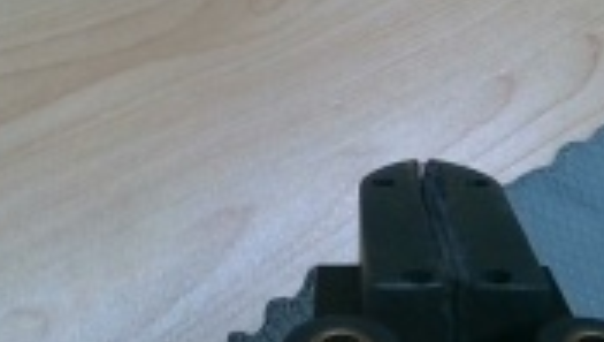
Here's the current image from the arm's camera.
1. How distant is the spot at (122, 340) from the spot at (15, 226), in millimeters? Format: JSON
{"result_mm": 38}
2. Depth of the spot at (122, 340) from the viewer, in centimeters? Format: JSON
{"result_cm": 16.5}
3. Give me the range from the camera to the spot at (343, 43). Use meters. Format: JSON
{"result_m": 0.210}
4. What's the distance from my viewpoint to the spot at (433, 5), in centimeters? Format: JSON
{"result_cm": 21.9}
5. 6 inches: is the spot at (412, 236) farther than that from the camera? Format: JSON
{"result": false}
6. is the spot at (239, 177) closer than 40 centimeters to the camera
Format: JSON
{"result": true}
